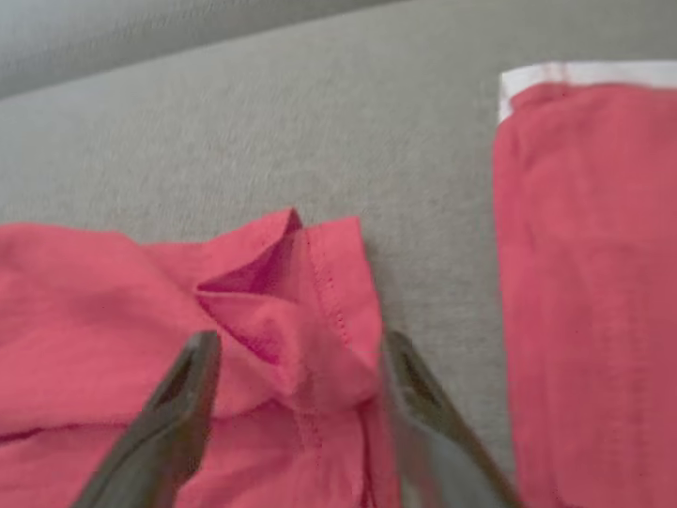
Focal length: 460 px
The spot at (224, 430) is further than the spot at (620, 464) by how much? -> ~4.1 centimetres
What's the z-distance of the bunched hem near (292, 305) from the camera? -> ~12.4 centimetres
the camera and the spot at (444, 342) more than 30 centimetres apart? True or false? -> false
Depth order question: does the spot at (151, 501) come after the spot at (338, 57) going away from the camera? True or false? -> false
